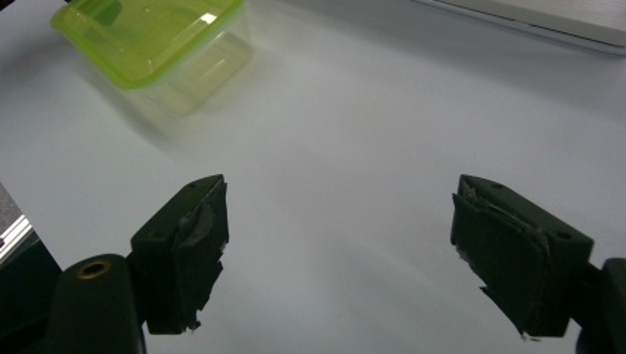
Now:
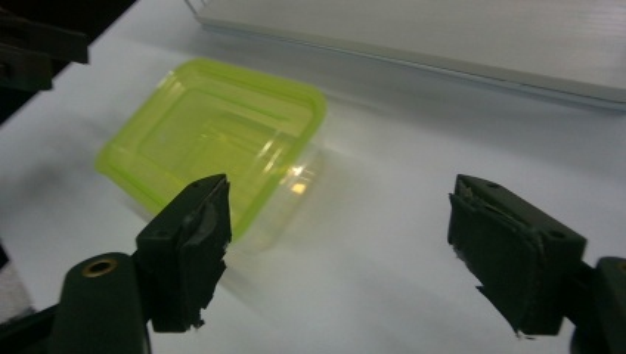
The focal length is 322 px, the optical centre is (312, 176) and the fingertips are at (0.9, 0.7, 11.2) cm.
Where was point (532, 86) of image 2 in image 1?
[540, 27]
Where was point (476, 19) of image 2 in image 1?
out of view
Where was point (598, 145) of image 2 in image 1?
[594, 85]
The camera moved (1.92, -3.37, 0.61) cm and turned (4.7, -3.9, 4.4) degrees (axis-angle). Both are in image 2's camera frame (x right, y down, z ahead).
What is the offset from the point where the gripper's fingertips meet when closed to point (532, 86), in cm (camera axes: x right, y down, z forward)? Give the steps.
In image 1: (540, 27)
Lens distortion: small
Corrected for the turn = (540, 27) rotated by (-4.7, 3.9, -4.4) degrees = (554, 34)
Parallax in y = 34 − 86 = -52 px
Pixels from centre = 34 − 176 = -142 px
Depth = (focal length × move down − pixels from centre × move ahead) ÷ parallax = (322 × (-3.37) − (-142) × 0.61) ÷ (-52) = (-1085.14 − (-86.62)) ÷ (-52) = -998.52 ÷ (-52) = 19.2 cm
Right of the camera ≈ 13.2 cm
Down from the camera ≈ -5.5 cm
From the fingertips = (right, down, depth) − fingertips = (13.2, -5.5, 19.2) − (0.9, 0.7, 11.2) = (12.3, -6.2, 8.0) cm
If I closed now, would that point be between the fingertips? no
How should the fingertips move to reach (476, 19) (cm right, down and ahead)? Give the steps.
In image 1: out of view, so can't triangulate
Depth by eye ≈ 22.0 cm
Right of the camera = (x − centre x) × depth ÷ focal length = (476 − 312) × 22.0 ÷ 322 = 11.2 cm
Down from the camera = (y − centre y) × depth ÷ focal length = (19 − 176) × 22.0 ÷ 322 = -10.7 cm
From the fingertips = (right, down, depth) − fingertips = (11.2, -10.7, 22.0) − (0.9, 0.7, 11.2) = (10.3, -11.4, 10.8) cm
If I closed now, would that point be between the fingertips? no
